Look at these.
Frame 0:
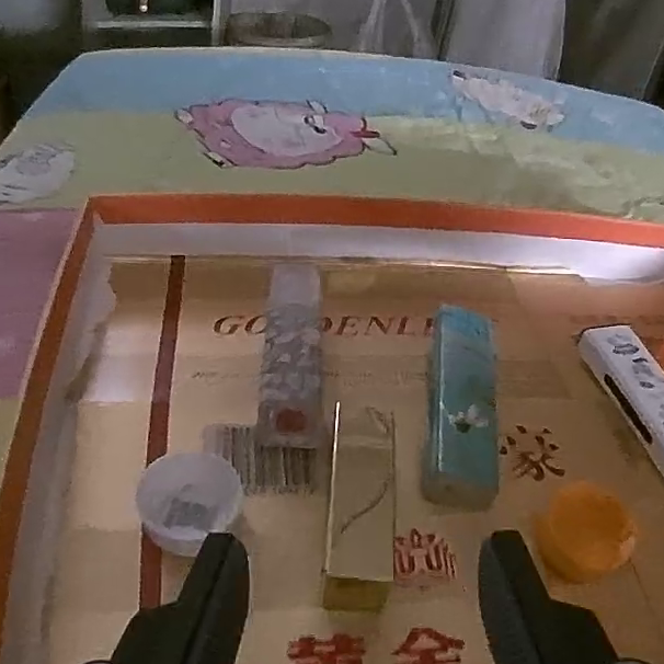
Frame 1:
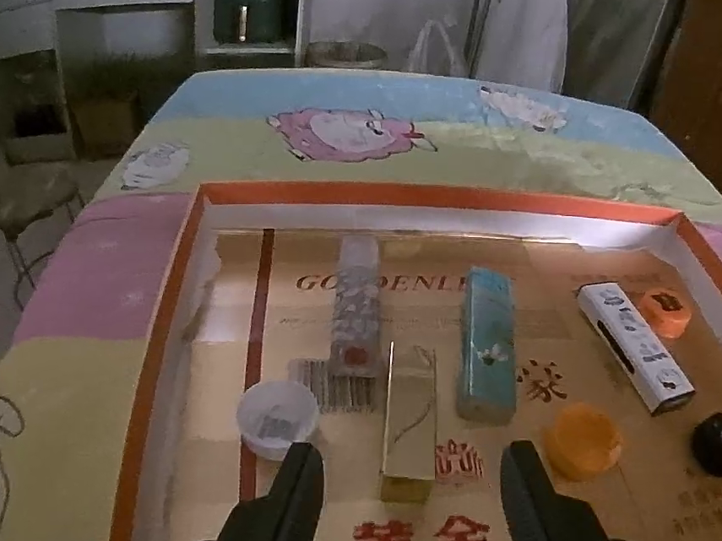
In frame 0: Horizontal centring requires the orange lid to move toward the left.
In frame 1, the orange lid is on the right.
